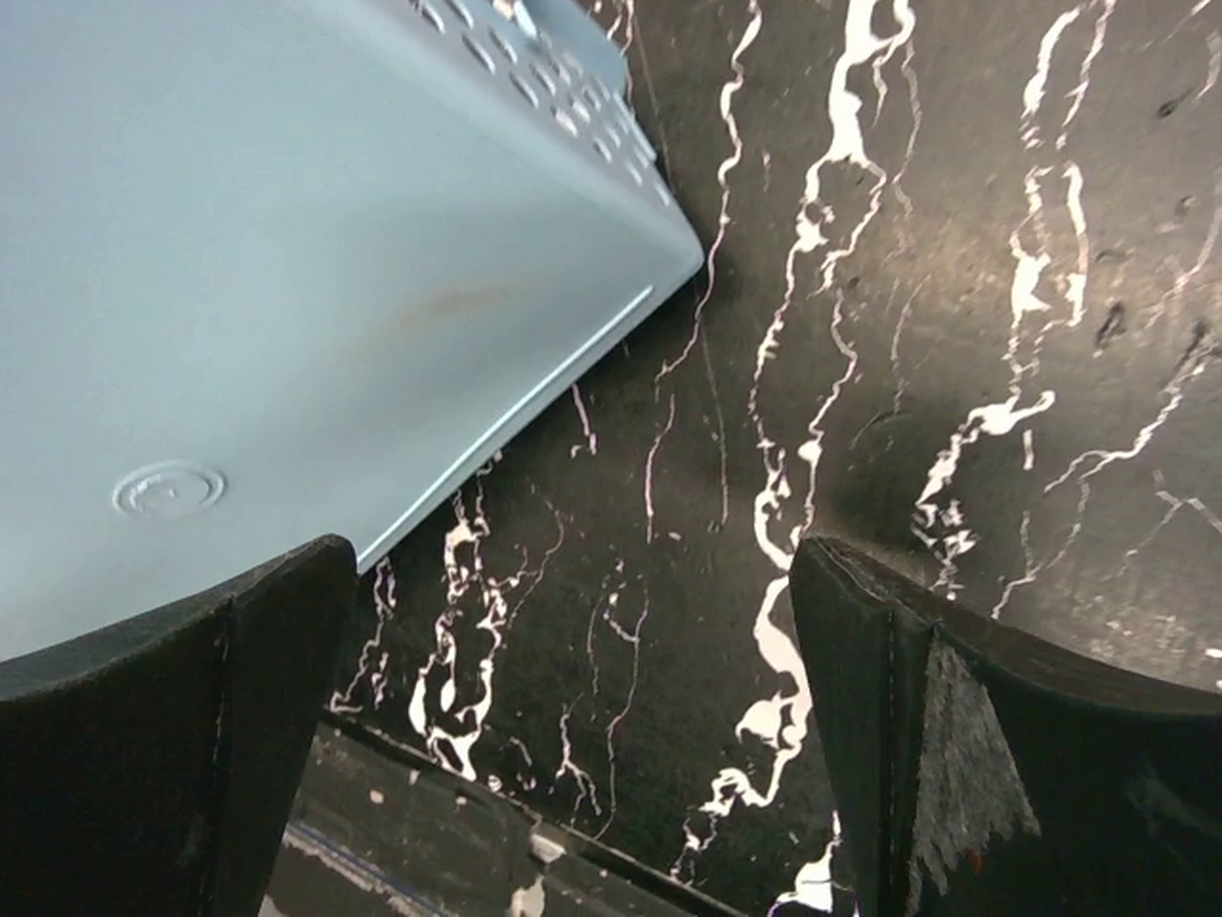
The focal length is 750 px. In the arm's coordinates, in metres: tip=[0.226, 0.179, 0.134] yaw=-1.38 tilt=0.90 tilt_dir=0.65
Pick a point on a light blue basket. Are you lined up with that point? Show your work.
Light blue basket: pixel (319, 239)
Going straight down, the gripper lands at: (751, 483)
Offset right in the image: about -0.047 m
Offset up in the image: about 0.062 m
Image right, in the arm's axes = (cos(yaw), sin(yaw)) = (cos(-1.38), sin(-1.38)) = (0.190, -0.982)
Image up, in the arm's axes = (-sin(yaw), cos(yaw)) = (0.982, 0.190)
Move = offset right * image right + offset up * image up = -0.047 * (0.190, -0.982) + 0.062 * (0.982, 0.190) = (0.052, 0.058) m
New position = tip + move = (0.226, 0.179) + (0.052, 0.058) = (0.278, 0.237) m
Distance to move = sqrt(0.052^2 + 0.058^2) = 0.078 m
Lined up (within 0.02 m)? 0.078 >= 0.02, so no
